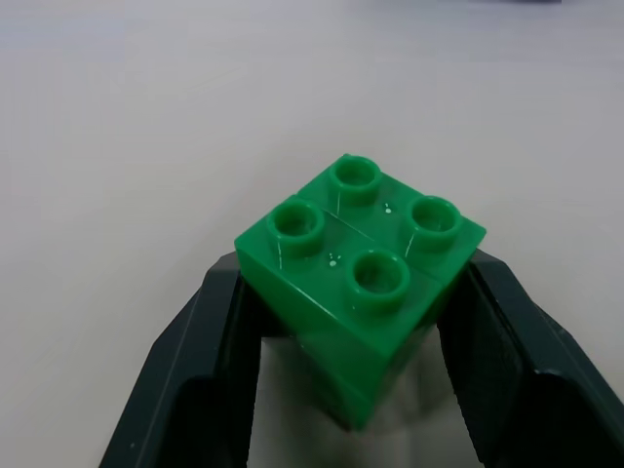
Depth estimate for the spot at (159, 358), please. Write numbers in words. Sixty-one millimetres.
Find the distance between the spot at (560, 345) and the camera. Write numbers in words. Sixty millimetres.
Range to the spot at (379, 345)? Write numbers in words. Sixty-one millimetres.
Depth reading at the spot at (316, 296)? Write numbers in words. Sixty-five millimetres.
